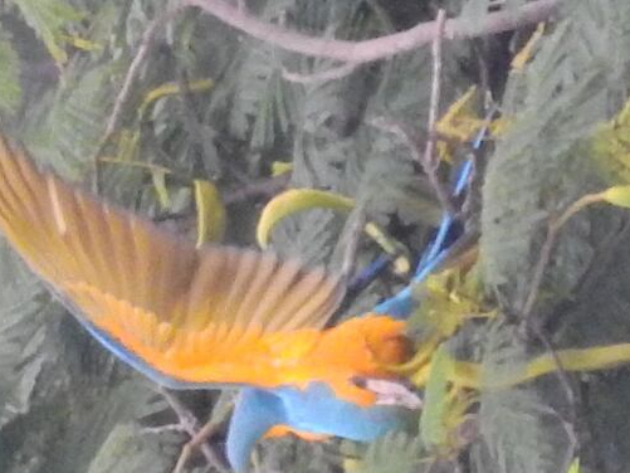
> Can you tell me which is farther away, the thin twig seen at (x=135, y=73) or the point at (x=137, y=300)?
The farther one is the thin twig seen at (x=135, y=73).
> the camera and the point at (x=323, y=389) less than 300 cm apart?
yes
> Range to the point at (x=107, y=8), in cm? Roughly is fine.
233 cm.
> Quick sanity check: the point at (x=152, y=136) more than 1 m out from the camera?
yes
